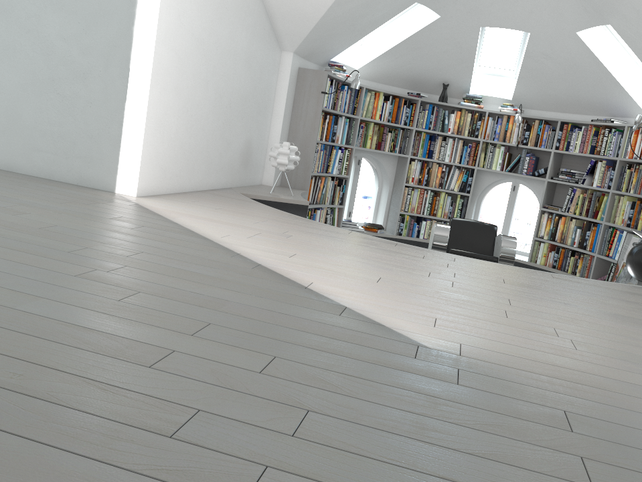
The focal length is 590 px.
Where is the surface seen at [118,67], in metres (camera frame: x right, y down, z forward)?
(-1.39, -1.19, 4.06)

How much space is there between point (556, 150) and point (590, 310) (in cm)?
511

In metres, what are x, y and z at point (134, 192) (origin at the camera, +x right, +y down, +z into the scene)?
(-1.30, -0.34, 4.15)

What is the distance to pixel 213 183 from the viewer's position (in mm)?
5380

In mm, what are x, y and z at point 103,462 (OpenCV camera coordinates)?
(-377, 384, 1042)

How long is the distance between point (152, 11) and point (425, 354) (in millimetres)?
3166

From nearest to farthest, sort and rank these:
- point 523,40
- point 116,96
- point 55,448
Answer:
point 55,448 < point 116,96 < point 523,40

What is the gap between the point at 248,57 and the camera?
5550 millimetres

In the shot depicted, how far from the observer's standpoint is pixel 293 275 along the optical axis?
103 inches

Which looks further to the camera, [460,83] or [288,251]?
[460,83]

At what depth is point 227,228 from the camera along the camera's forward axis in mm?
3515

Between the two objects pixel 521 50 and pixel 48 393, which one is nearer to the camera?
pixel 48 393

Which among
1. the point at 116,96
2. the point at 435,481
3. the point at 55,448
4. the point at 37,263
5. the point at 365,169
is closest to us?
the point at 55,448

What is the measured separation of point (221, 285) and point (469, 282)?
4.70ft

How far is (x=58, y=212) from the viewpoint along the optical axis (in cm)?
315

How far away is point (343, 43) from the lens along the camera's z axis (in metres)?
6.77

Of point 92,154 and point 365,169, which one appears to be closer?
point 92,154

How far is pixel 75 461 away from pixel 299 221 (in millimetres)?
3294

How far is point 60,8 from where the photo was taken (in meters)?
4.11

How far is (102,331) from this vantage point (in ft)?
5.32

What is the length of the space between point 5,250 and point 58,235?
0.39 meters

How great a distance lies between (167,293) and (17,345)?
65 centimetres

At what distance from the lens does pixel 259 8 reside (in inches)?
219
